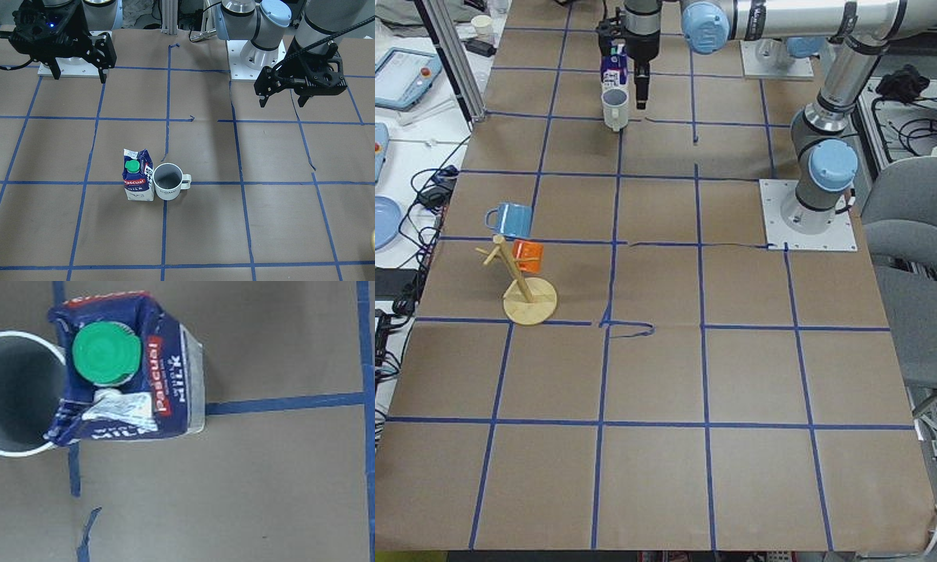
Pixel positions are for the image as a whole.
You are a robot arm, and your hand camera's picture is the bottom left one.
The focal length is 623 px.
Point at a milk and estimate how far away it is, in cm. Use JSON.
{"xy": [122, 372], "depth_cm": 31.0}
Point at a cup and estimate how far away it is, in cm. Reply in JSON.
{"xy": [2, 395], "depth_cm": 47.6}
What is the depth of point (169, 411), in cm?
32.3
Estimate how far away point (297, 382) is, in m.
0.508
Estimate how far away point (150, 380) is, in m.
0.319
